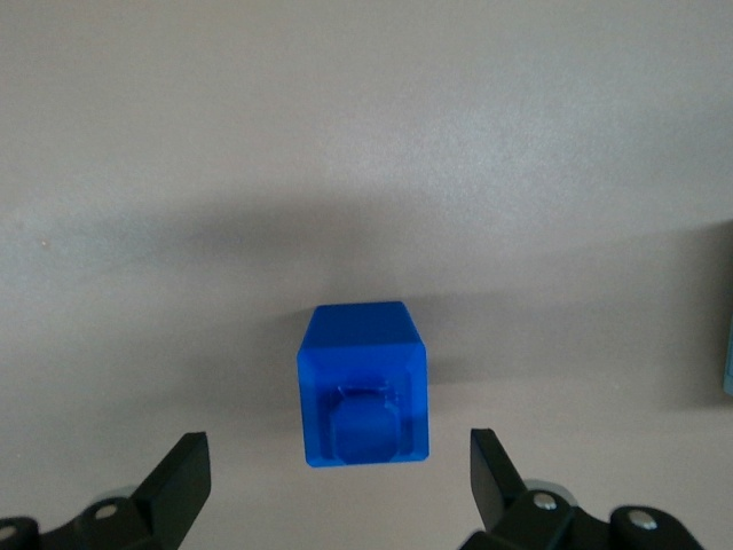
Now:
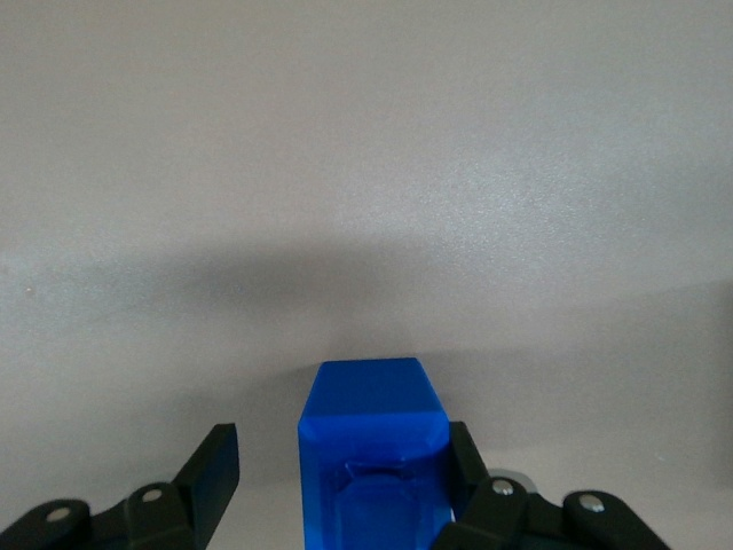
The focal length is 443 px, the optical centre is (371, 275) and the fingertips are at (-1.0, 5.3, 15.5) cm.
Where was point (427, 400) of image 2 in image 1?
[409, 334]
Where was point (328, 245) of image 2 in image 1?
[319, 199]
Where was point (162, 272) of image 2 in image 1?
[166, 225]
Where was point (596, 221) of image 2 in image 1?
[567, 175]
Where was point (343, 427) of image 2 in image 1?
[335, 355]
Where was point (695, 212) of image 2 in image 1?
[658, 166]
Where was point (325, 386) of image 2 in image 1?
[320, 326]
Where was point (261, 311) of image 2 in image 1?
[260, 260]
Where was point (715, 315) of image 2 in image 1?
[671, 260]
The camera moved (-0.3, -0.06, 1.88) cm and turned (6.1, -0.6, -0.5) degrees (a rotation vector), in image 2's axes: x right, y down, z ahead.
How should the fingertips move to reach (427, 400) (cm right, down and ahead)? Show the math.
Same point in image 1: (409, 334)
Lens distortion: small
Corrected for the turn = (409, 334) rotated by (-6.1, 0.6, 0.5) degrees = (414, 383)
Disparity in y = 383 - 400 = -17 px
Pixels from centre = 383 - 275 = 108 px
Depth = (focal length * move down - pixels from centre * move ahead) / disparity = (443 * (-0.06) - 108 * 1.88) / (-17) = (-26.58 - 203.04) / (-17) = -229.62 / (-17) = 13.5 cm
Right of the camera = (x - centre x) * depth / focal length = (427 - 371) * 13.5 / 443 = 1.7 cm
Down from the camera = (y - centre y) * depth / focal length = (400 - 275) * 13.5 / 443 = 3.8 cm
From the fingertips = (right, down, depth) - fingertips = (1.7, 3.8, 13.5) - (-1.0, 5.3, 15.5) = (2.7, -1.5, -2.0) cm
Would the fingertips close on that exact spot? maybe
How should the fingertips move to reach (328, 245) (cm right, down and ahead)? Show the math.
Same point in image 1: (319, 199)
Lens distortion: small
Corrected for the turn = (319, 199) rotated by (-6.1, 0.6, 0.5) degrees = (325, 246)
Disparity in x = 325 - 328 = -3 px, too small to triangulate
Depth by eye ≈ 19.6 cm
Right of the camera = (x - centre x) * depth / focal length = (328 - 371) * 19.6 / 443 = -1.9 cm
Down from the camera = (y - centre y) * depth / focal length = (245 - 275) * 19.6 / 443 = -1.3 cm
From the fingertips = (right, down, depth) - fingertips = (-1.9, -1.3, 19.6) - (-1.0, 5.3, 15.5) = (-0.9, -6.6, 4.1) cm
Would the fingertips close on that exact spot? no
